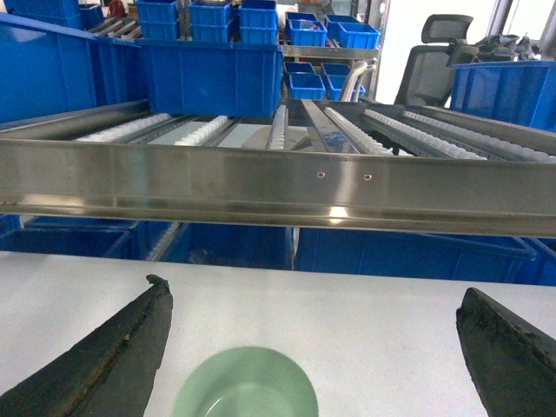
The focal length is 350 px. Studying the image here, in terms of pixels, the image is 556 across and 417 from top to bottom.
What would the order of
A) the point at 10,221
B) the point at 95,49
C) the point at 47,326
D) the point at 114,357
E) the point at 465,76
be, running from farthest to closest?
the point at 465,76, the point at 10,221, the point at 95,49, the point at 47,326, the point at 114,357

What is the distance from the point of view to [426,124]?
1096 millimetres

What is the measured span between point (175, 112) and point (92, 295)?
0.595 metres

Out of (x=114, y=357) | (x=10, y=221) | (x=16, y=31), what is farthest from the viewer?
(x=10, y=221)

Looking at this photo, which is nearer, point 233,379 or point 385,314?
point 233,379

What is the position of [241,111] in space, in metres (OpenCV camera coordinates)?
(-0.116, -0.274, 0.913)

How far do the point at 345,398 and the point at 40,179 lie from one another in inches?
17.47

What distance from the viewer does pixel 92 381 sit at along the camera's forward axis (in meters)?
0.064

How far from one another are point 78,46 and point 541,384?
0.924 metres

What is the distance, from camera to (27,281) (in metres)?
0.467

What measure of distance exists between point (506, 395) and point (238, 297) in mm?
401

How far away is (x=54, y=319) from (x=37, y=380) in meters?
0.433

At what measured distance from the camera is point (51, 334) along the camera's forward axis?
0.395m

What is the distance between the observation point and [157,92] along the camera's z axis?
0.885m

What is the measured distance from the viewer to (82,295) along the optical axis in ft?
1.475

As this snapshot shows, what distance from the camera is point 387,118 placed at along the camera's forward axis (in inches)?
42.39

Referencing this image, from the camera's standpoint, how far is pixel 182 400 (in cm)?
29.4

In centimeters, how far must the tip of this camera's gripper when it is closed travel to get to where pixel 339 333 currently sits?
34.2

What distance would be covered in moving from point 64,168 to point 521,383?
48.8cm

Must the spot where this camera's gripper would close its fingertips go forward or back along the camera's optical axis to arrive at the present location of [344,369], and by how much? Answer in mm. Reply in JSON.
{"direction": "forward", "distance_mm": 272}

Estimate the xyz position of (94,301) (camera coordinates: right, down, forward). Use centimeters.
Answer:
(-24.6, 11.2, 44.1)

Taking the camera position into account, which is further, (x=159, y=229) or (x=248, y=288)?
(x=159, y=229)

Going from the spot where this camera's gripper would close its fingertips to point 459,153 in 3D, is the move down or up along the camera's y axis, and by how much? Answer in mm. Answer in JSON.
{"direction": "up", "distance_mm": 138}

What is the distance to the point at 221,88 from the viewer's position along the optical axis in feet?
2.896

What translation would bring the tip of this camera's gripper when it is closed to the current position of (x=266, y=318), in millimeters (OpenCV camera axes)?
(-32, 106, 329)

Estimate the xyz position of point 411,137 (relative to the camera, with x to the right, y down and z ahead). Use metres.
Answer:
(0.306, -0.188, 0.836)

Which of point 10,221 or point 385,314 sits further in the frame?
point 10,221
